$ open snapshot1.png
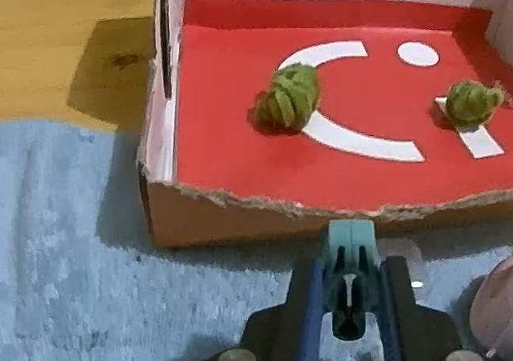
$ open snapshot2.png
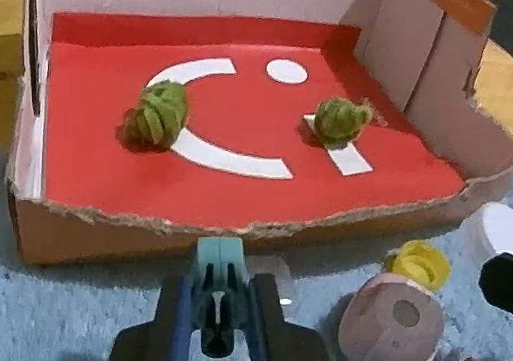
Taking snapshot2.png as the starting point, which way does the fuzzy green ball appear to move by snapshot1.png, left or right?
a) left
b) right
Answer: b) right
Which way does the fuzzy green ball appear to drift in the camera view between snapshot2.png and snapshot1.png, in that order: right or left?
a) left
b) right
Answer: b) right
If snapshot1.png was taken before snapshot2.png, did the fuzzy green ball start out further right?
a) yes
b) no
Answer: a) yes
